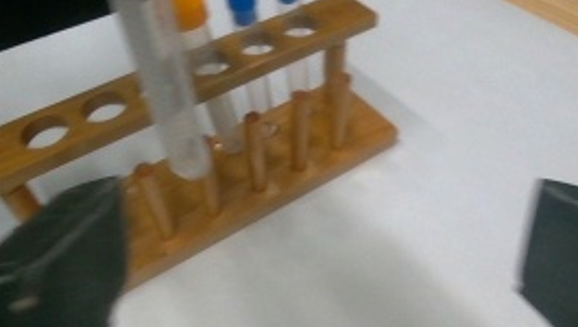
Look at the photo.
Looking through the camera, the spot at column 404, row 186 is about 0.304 m away.
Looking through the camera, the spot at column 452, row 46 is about 0.407 m away.
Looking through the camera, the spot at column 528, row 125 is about 0.340 m away.
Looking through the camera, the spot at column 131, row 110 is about 0.232 m away.
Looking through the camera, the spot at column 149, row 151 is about 0.330 m away.
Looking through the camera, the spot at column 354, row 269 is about 0.265 m away.
